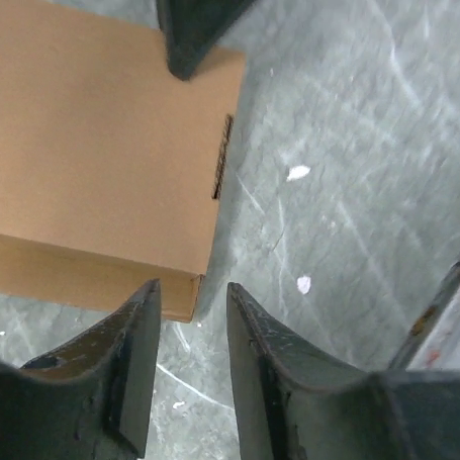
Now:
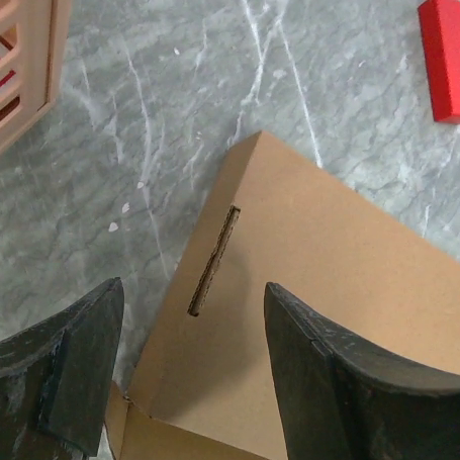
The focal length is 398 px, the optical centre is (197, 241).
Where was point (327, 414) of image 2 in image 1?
on the gripper
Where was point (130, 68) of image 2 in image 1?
out of view
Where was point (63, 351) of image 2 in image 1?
on the gripper
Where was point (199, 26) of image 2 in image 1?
out of view
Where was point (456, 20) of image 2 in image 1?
out of view
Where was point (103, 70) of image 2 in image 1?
out of view
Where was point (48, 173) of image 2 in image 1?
out of view
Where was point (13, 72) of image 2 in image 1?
out of view
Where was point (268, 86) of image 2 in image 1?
out of view
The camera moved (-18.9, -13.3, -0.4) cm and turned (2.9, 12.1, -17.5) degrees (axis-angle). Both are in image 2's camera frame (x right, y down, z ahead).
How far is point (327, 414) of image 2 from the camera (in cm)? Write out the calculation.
Same point in image 1: it moves with the camera, so can't triangulate
Depth by eye ~ 7.9 cm
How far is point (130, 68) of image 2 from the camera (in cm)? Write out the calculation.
Same point in image 1: out of view, so can't triangulate
Depth by eye ~ 19.2 cm
